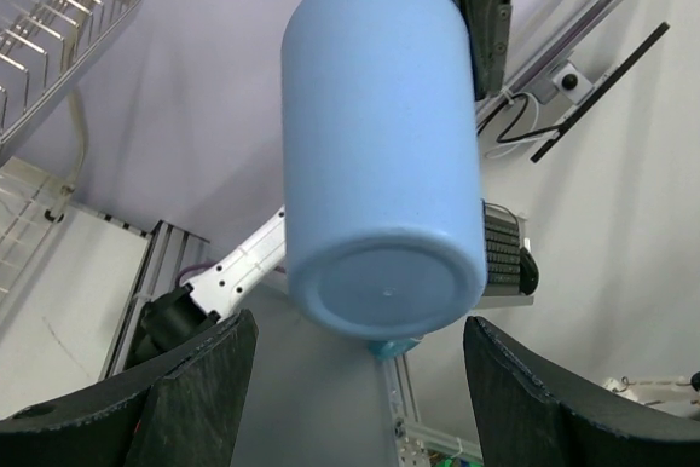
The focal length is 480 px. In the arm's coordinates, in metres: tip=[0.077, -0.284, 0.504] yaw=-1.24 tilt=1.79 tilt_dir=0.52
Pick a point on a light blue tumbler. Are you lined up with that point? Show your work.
Light blue tumbler: at (387, 252)
Spot straight below the gripper: (357, 323)
Offset right in the picture ≈ -0.011 m (as if seen from straight overhead; perspective puts the point's pixel right of the landing spot)
Offset up in the picture ≈ -0.005 m (as if seen from straight overhead; perspective puts the point's pixel above the landing spot)
Picture right, in the arm's axes = (cos(yaw), sin(yaw)) = (cos(-1.24), sin(-1.24)) = (0.325, -0.946)
Picture up, in the arm's axes = (-sin(yaw), cos(yaw)) = (0.946, 0.325)
Move = offset right * picture right + offset up * picture up = -0.011 * (0.325, -0.946) + (-0.005) * (0.946, 0.325) = (-0.008, 0.009) m
Target = tip + move = (0.077, -0.284) + (-0.008, 0.009) = (0.069, -0.275) m
Length of the move = sqrt((-0.008)^2 + 0.009^2) = 0.012 m
Lined up (within 0.02 m)? 0.012 < 0.02, so yes
